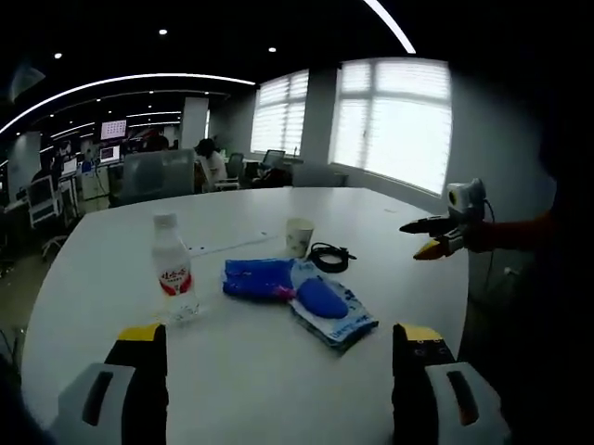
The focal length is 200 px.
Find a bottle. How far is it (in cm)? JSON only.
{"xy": [172, 259], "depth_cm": 22.3}
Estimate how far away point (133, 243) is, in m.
0.448
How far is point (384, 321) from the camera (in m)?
0.301
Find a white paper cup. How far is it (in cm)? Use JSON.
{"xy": [300, 245], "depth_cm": 48.3}
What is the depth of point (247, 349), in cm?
24.4
